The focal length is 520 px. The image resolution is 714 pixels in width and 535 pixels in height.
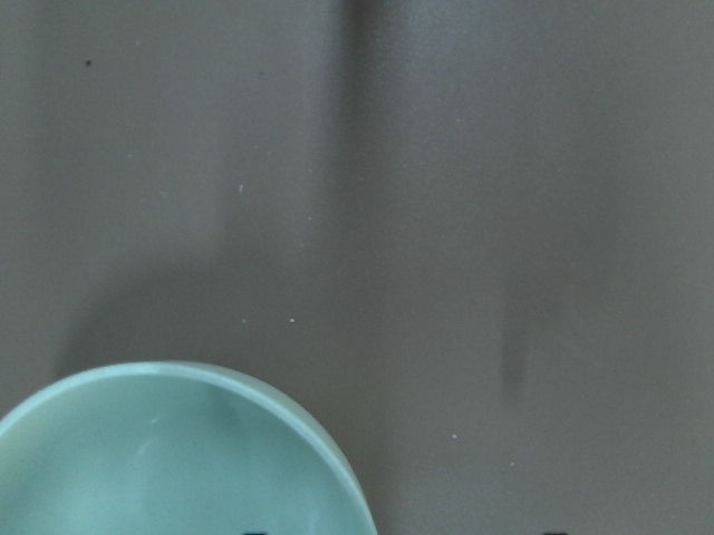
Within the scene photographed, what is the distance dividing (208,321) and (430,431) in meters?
0.098

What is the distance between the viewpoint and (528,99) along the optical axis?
0.195m

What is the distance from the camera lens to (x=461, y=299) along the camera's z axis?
199mm

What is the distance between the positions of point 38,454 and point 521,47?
224 millimetres

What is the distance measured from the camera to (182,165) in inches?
8.00

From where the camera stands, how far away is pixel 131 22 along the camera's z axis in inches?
7.97

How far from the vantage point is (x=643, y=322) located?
0.195 meters

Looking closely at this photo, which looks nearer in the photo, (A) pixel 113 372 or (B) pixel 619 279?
(A) pixel 113 372

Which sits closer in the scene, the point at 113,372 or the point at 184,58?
the point at 113,372

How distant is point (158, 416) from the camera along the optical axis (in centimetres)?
19.9

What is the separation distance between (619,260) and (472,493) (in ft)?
0.348

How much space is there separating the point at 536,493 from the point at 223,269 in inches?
5.91

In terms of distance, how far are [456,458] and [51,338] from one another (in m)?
0.169

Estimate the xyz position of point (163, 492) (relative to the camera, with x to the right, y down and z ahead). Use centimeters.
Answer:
(-7.8, 9.0, 20.5)

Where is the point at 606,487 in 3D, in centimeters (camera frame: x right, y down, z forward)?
(9.6, 8.6, 19.8)

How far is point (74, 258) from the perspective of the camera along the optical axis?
207mm

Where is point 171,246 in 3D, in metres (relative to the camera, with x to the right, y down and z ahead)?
(-0.074, -0.008, 0.205)

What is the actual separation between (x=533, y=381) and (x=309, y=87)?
14.3 centimetres

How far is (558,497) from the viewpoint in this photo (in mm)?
200

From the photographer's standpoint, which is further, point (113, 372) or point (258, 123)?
point (258, 123)

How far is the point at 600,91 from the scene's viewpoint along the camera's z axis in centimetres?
19.3
